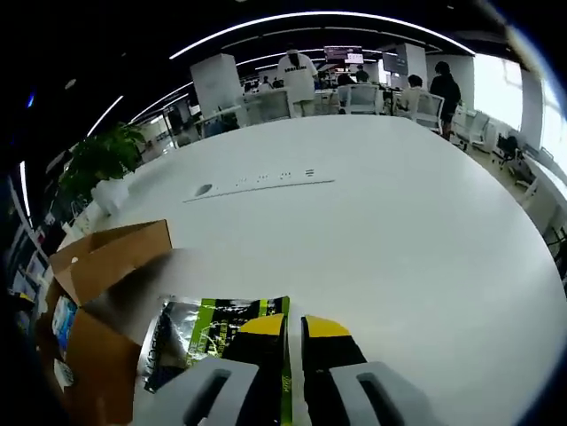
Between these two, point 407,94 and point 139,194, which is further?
point 407,94

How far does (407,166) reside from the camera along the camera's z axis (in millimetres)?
299

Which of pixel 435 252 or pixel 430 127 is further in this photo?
pixel 430 127

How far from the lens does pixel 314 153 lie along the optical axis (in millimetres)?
384

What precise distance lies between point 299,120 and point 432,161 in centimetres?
56.9

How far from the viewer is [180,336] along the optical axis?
5.33 inches

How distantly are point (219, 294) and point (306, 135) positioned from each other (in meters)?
0.49

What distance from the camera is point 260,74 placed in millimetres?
4650

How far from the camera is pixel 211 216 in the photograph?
10.80 inches

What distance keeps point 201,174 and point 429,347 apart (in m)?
0.53

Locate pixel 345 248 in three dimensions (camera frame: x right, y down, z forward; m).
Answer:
(0.055, 0.021, 0.190)

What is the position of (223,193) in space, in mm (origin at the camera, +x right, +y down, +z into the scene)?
(-126, -66, 323)

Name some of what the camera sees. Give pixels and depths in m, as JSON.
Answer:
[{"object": "white table", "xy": [399, 231], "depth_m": 0.193}, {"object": "glossy green-and-silver pouch", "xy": [208, 335], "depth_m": 0.137}]

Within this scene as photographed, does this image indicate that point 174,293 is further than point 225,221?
No

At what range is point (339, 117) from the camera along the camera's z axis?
0.66 meters

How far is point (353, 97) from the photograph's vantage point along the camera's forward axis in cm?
187.3

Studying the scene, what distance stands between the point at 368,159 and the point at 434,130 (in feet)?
7.77

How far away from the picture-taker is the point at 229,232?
24.0 cm
